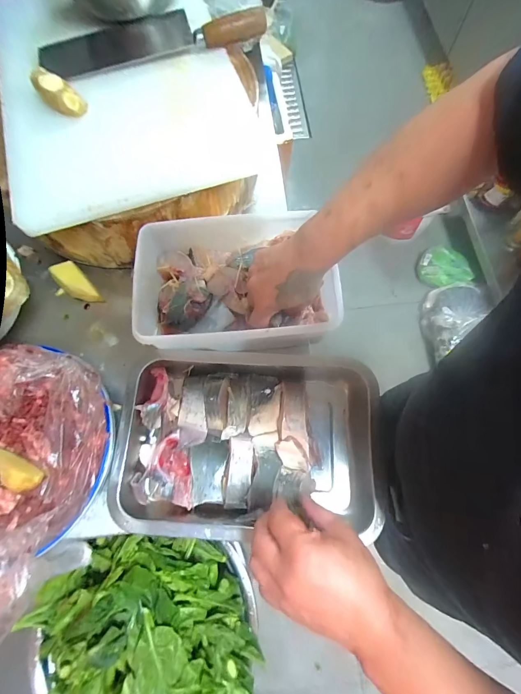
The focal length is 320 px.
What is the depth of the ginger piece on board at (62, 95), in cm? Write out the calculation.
Edges: (33, 70), (83, 115)
Physical span: about 8.7 cm
Apparent span = sqrt((83 - 33)^2 + (115 - 70)^2) = 67 px
Depth = focal length * physical span / apparent span = 320 * 8.7 / 67 = 41.6 cm
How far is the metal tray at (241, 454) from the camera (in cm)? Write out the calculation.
Edges: (114, 447), (373, 447)
Physical span: about 32.4 cm
Apparent span = 373 - 114 = 259 px
Depth = focal length * physical span / apparent span = 320 * 32.4 / 259 = 40.0 cm
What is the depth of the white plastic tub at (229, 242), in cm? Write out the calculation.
Edges: (131, 290), (339, 277)
Physical span: about 28.1 cm
Apparent span = sqrt((339 - 131)^2 + (290 - 277)^2) = 208 px
Depth = focal length * physical span / apparent span = 320 * 28.1 / 208 = 43.2 cm
